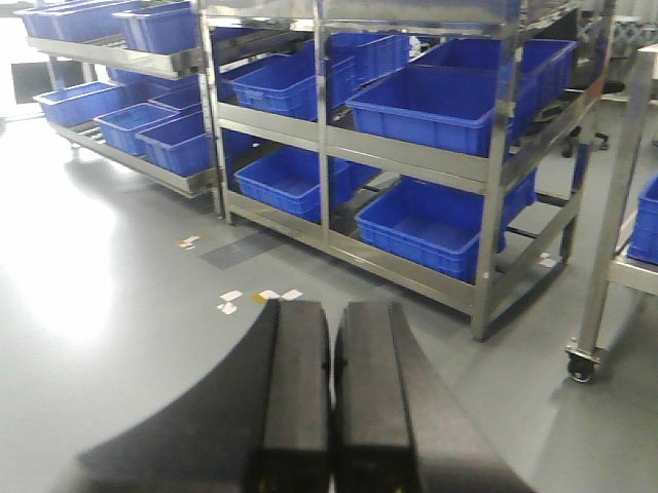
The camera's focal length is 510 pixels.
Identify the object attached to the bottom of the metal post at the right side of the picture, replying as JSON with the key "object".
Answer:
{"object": "caster wheel"}
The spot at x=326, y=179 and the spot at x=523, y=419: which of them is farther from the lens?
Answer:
the spot at x=326, y=179
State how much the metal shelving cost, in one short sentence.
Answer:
I can't tell what the shelving cost from a photo.
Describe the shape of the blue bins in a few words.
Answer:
Rectangular, open-topped boxes
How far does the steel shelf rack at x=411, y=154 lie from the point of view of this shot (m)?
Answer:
1.49 meters
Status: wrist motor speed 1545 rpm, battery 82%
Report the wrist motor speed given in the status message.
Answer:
1545 rpm
